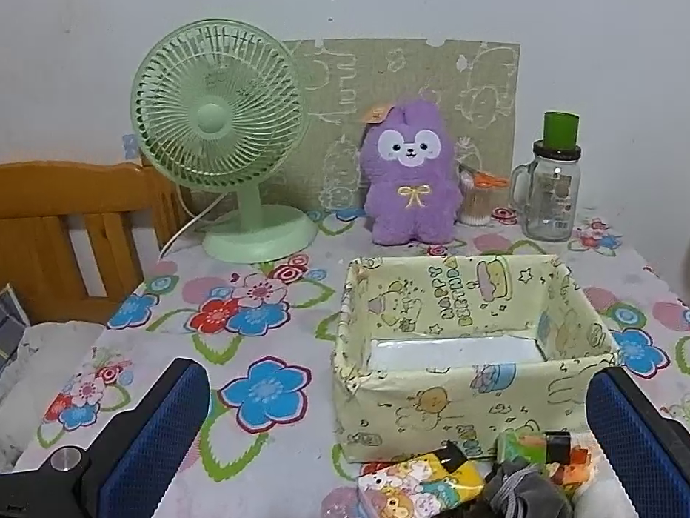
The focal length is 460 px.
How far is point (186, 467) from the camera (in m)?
0.294
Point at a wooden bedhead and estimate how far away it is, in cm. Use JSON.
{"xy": [5, 214], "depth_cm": 69.0}
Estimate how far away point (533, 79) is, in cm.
69.5
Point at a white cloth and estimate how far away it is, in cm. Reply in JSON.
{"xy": [50, 351], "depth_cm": 51.0}
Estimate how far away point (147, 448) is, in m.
0.073
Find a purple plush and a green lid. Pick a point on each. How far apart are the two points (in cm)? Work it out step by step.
Purple plush: at (409, 158), depth ≈ 63.6 cm
Green lid: at (560, 127), depth ≈ 59.6 cm
Gap across the image ≈ 21.6 cm
Depth gap = 63.6 − 59.6 = 4.0 cm
Total distance = √(gap across the image² + depth gap²) = √(21.6² + 4.0²) = 22.0 cm
